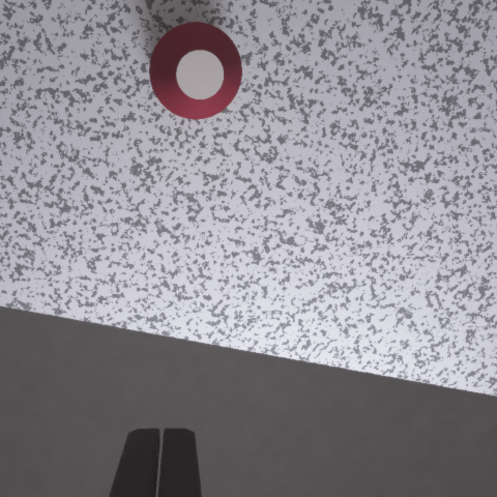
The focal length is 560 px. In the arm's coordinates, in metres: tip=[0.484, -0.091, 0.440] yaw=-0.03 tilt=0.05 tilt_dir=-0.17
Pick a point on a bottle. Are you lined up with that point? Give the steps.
Bottle: at (196, 70)
Going straight down, the gripper lands at: (164, 139)
Offset right in the picture ≈ 0.022 m
Offset up in the picture ≈ 0.069 m
Picture right, in the arm's axes = (cos(yaw), sin(yaw)) = (cos(-0.03), sin(-0.03)) = (1.000, -0.030)
Picture up, in the arm's axes = (-sin(yaw), cos(yaw)) = (0.030, 1.000)
Move = offset right * picture right + offset up * picture up = 0.022 * (1.000, -0.030) + 0.069 * (0.030, 1.000) = (0.024, 0.068) m
Goal = tip + move = (0.484, -0.091) + (0.024, 0.068) = (0.508, -0.023) m
Distance to move = sqrt(0.024^2 + 0.068^2) = 0.072 m
Lined up (within 0.02 m)? 0.072 >= 0.02, so no
